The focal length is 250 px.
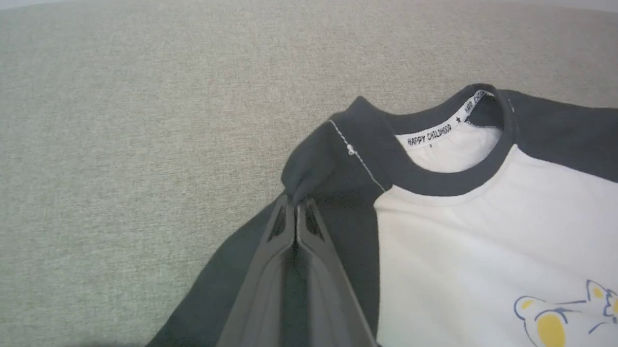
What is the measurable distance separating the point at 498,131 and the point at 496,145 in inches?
0.70

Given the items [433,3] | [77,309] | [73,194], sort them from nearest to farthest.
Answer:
[77,309], [73,194], [433,3]

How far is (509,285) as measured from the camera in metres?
0.14

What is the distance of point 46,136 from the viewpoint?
16.7cm

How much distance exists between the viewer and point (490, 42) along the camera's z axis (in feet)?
0.85

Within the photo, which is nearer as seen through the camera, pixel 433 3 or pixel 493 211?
pixel 493 211

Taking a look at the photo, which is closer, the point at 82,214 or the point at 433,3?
the point at 82,214

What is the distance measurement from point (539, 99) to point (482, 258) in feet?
0.48

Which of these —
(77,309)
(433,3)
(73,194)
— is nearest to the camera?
(77,309)

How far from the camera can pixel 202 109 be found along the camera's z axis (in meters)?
0.18

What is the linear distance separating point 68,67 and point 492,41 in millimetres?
401

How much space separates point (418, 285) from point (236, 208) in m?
0.11

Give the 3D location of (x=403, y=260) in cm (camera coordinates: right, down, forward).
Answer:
(5.3, 5.0, 14.6)

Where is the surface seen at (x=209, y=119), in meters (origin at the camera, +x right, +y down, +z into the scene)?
(-0.072, -0.039, 0.180)

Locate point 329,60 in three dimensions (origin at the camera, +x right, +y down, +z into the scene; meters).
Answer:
(0.017, -0.098, 0.217)

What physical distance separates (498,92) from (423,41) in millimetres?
94

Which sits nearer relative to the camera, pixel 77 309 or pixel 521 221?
pixel 77 309

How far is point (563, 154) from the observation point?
0.18m

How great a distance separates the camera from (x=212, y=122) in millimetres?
179

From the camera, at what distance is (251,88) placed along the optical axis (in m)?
0.20

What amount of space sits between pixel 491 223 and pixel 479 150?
52mm

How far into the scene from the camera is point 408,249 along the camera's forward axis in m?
0.15

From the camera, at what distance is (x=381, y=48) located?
0.23 meters
